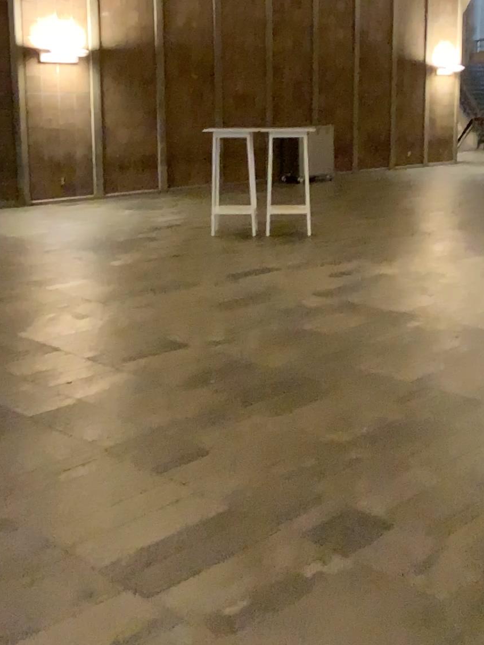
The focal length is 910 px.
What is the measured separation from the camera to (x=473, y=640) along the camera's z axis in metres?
2.64

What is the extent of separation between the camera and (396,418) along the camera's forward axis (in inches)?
170

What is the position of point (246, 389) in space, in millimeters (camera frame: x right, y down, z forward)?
(27, 339, 4728)

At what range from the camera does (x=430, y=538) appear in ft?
10.5

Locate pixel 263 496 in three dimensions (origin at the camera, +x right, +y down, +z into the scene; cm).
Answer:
(9, 66, 359)

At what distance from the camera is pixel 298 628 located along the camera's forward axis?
8.97 ft

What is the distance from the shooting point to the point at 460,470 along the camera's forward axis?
3.76 metres

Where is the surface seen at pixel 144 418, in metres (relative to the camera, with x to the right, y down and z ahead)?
(-0.45, 0.45, 4.36)

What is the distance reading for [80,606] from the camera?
9.42ft

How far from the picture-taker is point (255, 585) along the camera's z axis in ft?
9.73

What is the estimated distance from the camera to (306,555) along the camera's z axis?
3.14 metres

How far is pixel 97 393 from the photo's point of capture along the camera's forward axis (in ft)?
15.4
